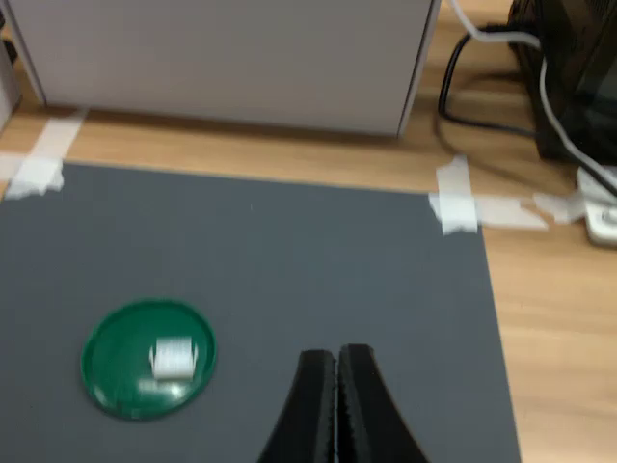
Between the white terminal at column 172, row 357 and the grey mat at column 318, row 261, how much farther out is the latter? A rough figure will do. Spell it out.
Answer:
sixty-five millimetres
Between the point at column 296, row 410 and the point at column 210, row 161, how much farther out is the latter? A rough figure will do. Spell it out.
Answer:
three hundred eighty-six millimetres
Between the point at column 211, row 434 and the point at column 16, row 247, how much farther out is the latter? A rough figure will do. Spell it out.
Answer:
eighty-one millimetres
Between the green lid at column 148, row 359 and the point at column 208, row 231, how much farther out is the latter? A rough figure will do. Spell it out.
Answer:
seventy-six millimetres
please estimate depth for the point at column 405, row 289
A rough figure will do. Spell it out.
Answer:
four hundred forty-eight millimetres
